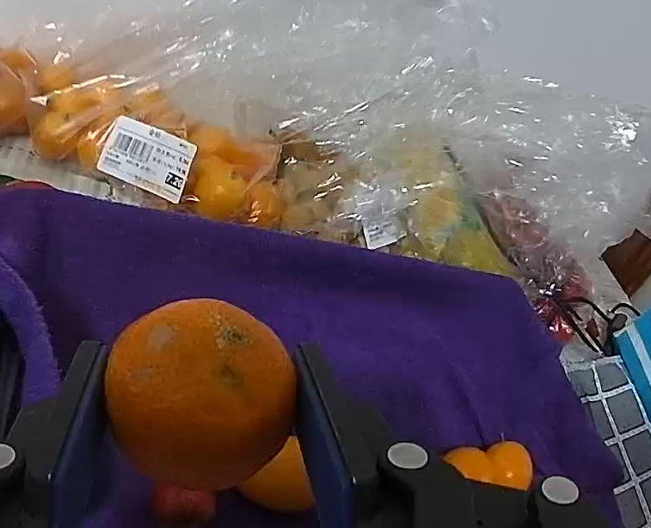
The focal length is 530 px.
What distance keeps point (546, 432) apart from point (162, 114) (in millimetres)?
315

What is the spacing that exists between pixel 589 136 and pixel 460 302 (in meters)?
0.140

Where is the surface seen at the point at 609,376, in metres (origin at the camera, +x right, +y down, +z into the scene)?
(0.247, 0.097, 0.400)

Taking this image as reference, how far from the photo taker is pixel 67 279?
0.727 ft

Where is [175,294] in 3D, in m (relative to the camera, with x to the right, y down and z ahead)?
(-0.074, 0.016, 0.258)

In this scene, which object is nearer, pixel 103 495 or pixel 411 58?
pixel 103 495

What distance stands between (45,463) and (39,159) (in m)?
0.275

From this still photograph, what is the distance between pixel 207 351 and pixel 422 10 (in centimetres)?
34.2

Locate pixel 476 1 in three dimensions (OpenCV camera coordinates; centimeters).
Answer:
(13.3, -20.5, 38.0)

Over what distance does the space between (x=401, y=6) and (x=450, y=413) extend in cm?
27.1

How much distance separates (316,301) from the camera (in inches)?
12.00

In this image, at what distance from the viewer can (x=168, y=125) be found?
0.302 m

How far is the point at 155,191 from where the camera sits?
293mm

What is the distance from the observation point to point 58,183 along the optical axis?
0.284m

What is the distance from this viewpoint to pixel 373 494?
0.255 feet

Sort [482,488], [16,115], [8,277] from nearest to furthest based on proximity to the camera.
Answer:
[482,488], [8,277], [16,115]

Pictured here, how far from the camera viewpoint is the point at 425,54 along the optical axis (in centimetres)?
35.4

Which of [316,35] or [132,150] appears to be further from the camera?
[316,35]

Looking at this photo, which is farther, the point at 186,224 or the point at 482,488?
the point at 186,224

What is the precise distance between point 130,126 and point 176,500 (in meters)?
0.217

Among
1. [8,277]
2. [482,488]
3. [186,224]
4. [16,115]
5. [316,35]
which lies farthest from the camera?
[316,35]

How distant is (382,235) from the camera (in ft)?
1.145

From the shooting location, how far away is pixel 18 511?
0.063 m
